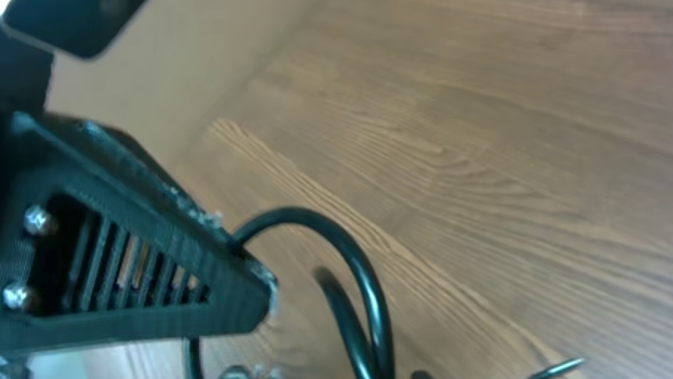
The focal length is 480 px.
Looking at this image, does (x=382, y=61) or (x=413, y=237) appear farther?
(x=382, y=61)

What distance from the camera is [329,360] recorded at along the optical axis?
49.8cm

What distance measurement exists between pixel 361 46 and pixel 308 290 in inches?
16.80

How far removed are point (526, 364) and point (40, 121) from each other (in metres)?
0.398

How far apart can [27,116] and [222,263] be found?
6.2 cm

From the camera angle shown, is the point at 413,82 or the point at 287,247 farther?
the point at 413,82

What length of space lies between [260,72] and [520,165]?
0.571 metres

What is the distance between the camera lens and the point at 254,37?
0.910m

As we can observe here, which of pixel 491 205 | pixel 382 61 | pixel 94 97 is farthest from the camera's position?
pixel 94 97

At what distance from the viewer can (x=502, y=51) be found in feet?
2.045

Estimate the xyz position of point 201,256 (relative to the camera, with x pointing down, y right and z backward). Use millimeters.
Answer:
(18, -37, -131)

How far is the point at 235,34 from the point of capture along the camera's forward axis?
2.907 feet

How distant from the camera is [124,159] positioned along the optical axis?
0.148 meters

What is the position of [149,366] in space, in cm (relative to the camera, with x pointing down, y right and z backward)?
(23.8, -25.1, -63.5)

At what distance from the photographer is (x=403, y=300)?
0.492 meters

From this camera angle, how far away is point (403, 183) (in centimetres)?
58.3

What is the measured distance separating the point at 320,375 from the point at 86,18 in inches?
16.95

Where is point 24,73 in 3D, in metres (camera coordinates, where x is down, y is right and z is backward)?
(-0.034, -0.093, -0.145)

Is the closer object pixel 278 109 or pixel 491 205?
pixel 491 205

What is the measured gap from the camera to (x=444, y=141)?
587mm

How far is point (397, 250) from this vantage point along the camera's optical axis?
534 mm

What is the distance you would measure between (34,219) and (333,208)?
0.504 meters

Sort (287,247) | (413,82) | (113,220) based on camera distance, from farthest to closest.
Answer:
1. (413,82)
2. (287,247)
3. (113,220)
